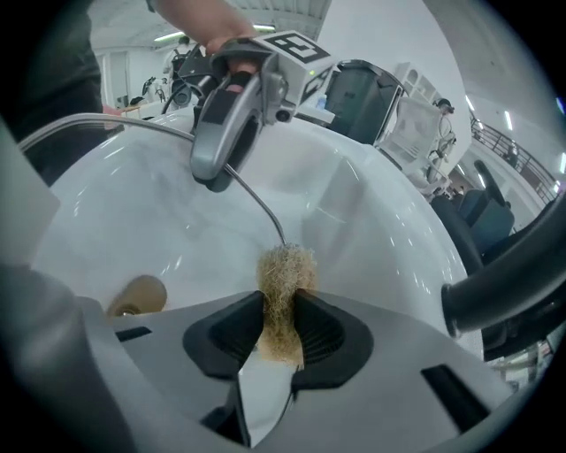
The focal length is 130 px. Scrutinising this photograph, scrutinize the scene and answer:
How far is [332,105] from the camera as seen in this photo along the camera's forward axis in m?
0.983

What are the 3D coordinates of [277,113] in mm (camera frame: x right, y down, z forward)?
(-5, -131, 135)

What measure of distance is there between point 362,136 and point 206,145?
1.358 m

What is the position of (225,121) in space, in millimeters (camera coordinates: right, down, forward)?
(-41, -74, 80)

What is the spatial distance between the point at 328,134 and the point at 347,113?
110.0 cm

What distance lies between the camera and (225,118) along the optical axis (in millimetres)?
80

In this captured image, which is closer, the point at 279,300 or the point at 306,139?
the point at 279,300

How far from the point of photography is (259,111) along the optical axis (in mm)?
120

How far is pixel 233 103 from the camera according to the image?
0.079m

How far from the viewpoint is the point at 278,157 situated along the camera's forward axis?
0.203 metres

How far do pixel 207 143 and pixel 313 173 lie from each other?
171mm

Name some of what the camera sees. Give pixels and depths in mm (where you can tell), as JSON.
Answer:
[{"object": "tan knob", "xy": [137, 296]}, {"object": "scrubber", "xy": [285, 284], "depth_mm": 87}]

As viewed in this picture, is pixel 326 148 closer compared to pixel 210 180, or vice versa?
pixel 210 180

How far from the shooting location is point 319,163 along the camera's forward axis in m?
0.205

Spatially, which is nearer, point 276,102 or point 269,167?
point 276,102

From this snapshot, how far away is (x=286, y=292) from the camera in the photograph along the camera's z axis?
8.7 cm

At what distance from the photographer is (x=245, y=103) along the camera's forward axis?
85 millimetres

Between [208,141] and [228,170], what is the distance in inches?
1.61
